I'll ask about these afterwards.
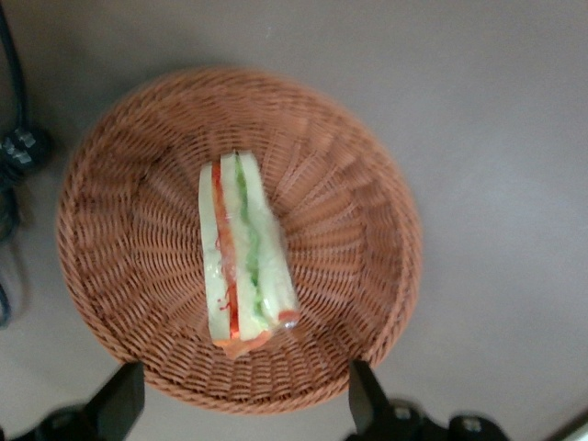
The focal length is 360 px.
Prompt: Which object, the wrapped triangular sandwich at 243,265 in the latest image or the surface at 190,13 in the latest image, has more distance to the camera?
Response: surface at 190,13 in the latest image

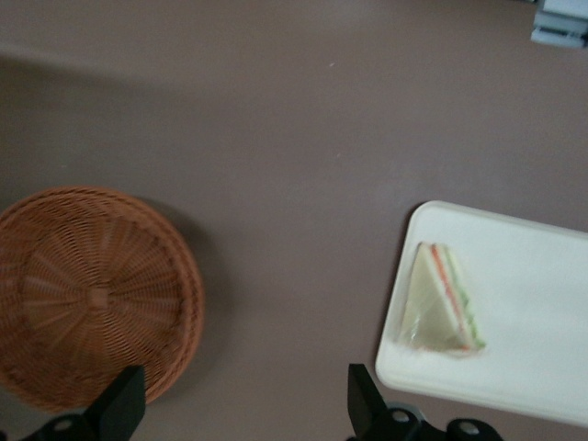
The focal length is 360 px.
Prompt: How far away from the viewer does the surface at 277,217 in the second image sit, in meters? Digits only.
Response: 0.485

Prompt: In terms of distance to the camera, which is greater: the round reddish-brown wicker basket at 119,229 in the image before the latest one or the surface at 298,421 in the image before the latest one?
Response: surface at 298,421 in the image before the latest one

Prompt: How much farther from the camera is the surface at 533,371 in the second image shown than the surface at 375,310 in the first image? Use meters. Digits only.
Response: 0.195

